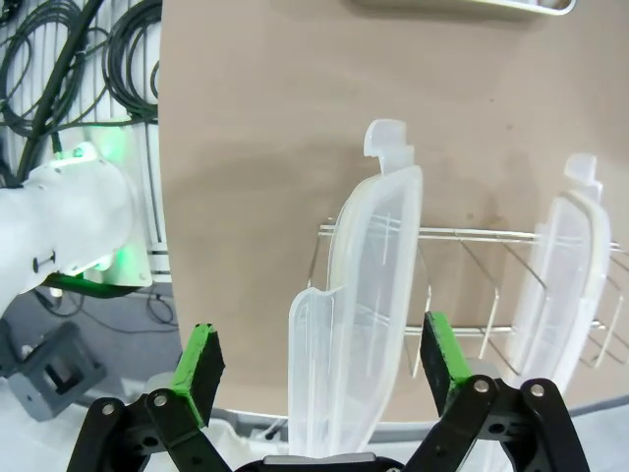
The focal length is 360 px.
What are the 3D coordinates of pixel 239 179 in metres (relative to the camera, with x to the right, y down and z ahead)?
(-0.062, -0.052, 0.285)

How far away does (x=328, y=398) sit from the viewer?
5.17 inches

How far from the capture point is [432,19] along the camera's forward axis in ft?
0.761

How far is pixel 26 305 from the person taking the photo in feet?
4.892

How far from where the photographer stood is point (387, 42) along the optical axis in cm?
24.2

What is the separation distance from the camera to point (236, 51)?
0.255 metres

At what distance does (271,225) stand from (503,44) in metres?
0.248

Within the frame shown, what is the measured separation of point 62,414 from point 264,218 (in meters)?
1.918

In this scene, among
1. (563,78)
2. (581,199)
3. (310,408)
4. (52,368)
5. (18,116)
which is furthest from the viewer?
(52,368)

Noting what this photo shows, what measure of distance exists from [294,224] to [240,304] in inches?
3.59

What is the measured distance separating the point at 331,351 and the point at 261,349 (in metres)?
0.224

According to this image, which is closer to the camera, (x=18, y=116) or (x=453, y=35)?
(x=453, y=35)

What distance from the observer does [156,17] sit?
37.3 centimetres

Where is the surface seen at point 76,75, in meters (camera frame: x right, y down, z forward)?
(-0.347, -0.245, 0.396)

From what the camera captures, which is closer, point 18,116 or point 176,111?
point 176,111

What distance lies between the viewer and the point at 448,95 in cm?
25.0

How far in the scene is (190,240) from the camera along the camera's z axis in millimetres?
305

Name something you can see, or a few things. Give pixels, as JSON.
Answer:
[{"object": "wire rack", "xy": [472, 235]}]
